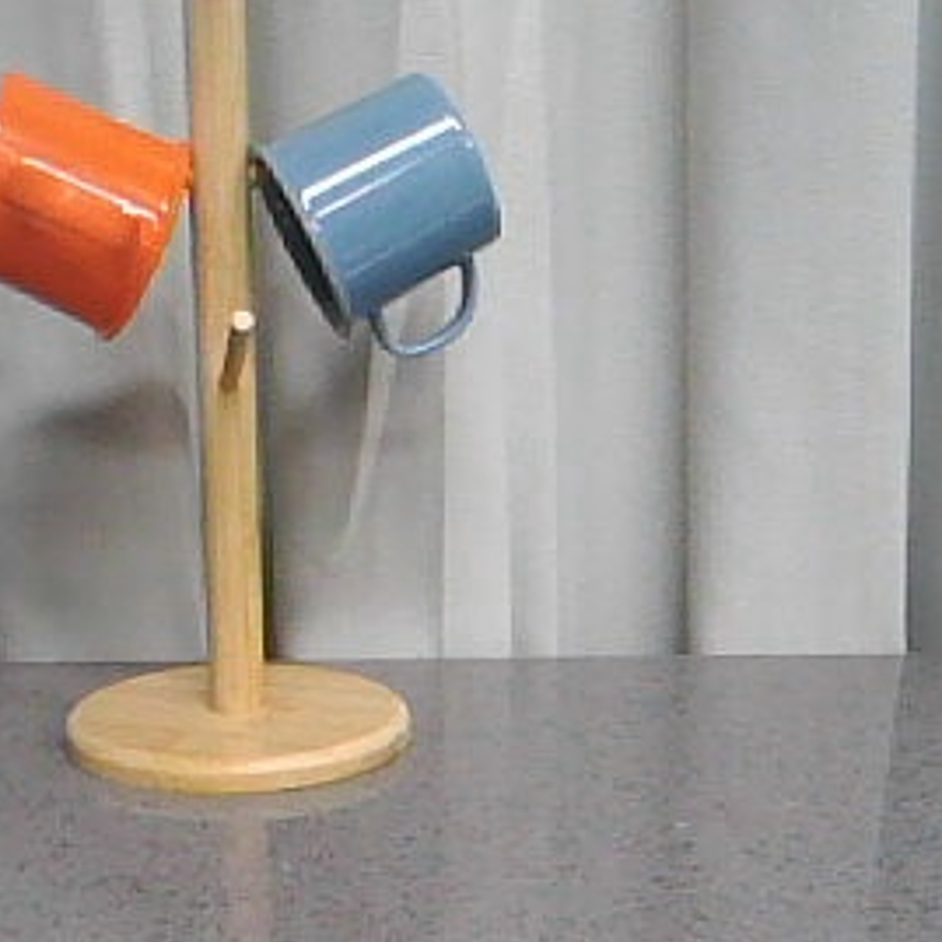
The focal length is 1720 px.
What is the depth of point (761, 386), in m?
0.746
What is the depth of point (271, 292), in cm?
74.1
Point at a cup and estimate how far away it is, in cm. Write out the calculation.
Location: (68, 194)
Opposite edges: (26, 292), (102, 115)
Size in the image = √((102 - 26)² + (292 - 115)²) = 193 px
Actual size ≈ 6.8 cm
Distance from the camera = focal length × actual size / size in the image = 1720 × 6.8 / 193 = 60.6 cm
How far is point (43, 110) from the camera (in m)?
0.611
